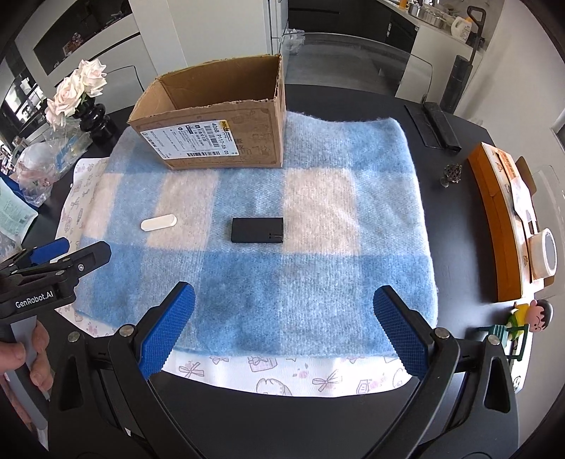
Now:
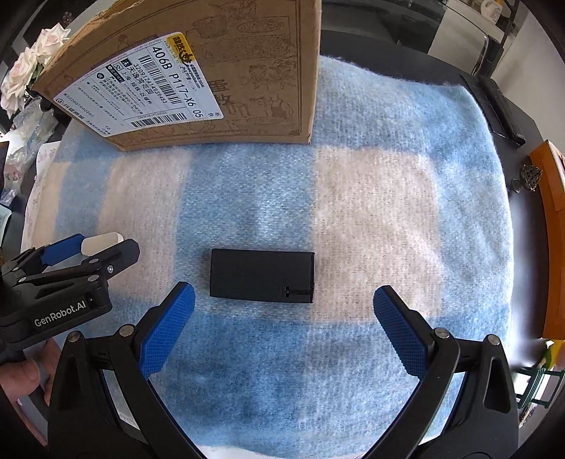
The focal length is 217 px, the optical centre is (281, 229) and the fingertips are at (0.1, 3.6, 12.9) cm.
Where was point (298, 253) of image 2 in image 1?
[275, 218]
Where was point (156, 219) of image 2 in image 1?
[200, 206]
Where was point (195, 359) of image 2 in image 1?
[219, 278]
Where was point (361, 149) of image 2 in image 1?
[309, 169]
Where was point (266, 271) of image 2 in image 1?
[259, 227]
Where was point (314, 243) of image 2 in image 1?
[283, 215]
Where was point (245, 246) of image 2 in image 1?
[249, 217]
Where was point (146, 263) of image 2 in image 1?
[192, 230]
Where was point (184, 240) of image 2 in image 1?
[216, 216]
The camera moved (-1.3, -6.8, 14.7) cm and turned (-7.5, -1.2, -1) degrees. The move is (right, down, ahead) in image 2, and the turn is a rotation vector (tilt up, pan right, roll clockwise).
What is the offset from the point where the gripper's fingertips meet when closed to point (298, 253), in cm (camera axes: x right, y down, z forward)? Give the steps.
In image 1: (275, 218)
Lens distortion: small
Without the rotation = (275, 218) rotated by (7.5, 1.2, 1) degrees = (280, 189)
Parallax in y = 189 − 253 = -64 px
Pixels from centre = 189 − 229 = -40 px
Depth = (focal length × move down − pixels from centre × move ahead) ÷ parallax = (217 × (-6.8) − (-40) × 14.7) ÷ (-64) = (-1475.6 − (-588)) ÷ (-64) = -887.6 ÷ (-64) = 13.9 cm
Right of the camera = (x − centre x) × depth ÷ focal length = (298 − 281) × 13.9 ÷ 217 = 1.1 cm
Down from the camera = (y − centre y) × depth ÷ focal length = (253 − 229) × 13.9 ÷ 217 = 1.5 cm
Offset = (right, down, depth) − fingertips = (1.1, 1.5, 13.9) − (0.1, 3.6, 12.9) = (1.0, -2.1, 1.0) cm
Between the fingers? maybe
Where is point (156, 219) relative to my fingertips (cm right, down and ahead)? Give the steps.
In image 1: (200, 206)
Lens distortion: too large to triangulate
Depth by eye ≈ 15.5 cm
Right of the camera ≈ -10.1 cm
Down from the camera ≈ -0.8 cm
Offset = (right, down, depth) − fingertips = (-10.1, -0.8, 15.5) − (0.1, 3.6, 12.9) = (-10.2, -4.4, 2.6) cm
Between the fingers? no
